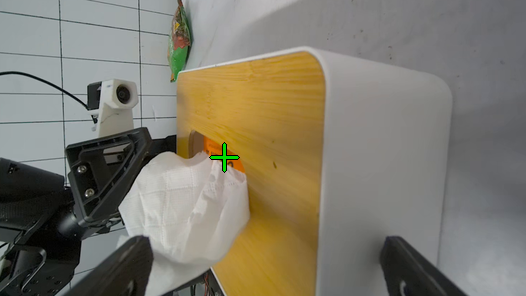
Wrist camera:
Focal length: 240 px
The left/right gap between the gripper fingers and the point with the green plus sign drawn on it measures 26 mm to the left.
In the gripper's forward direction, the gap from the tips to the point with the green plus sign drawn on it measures 55 mm.
